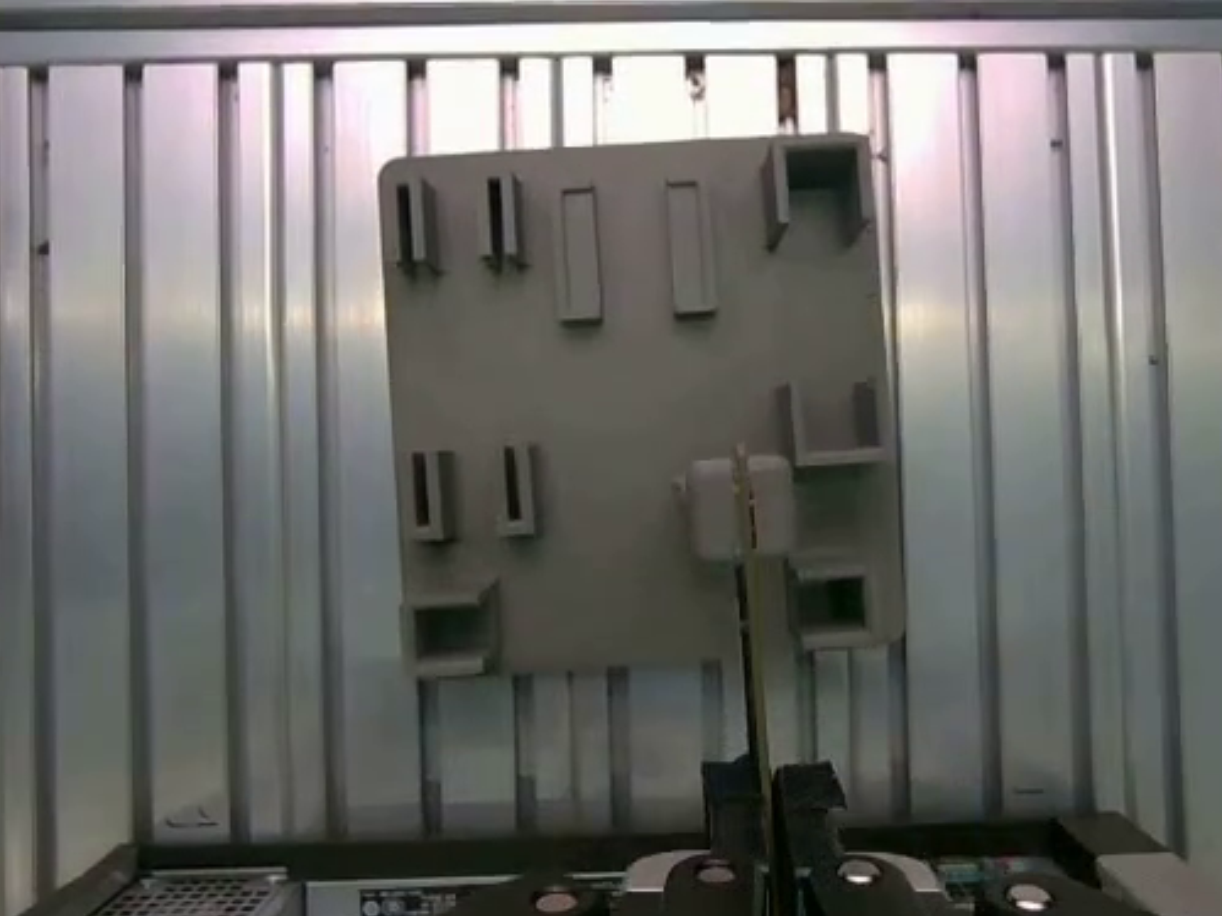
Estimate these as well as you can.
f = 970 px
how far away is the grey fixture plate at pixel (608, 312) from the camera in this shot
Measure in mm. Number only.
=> 406
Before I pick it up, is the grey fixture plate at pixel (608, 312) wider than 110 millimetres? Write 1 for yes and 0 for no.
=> 1
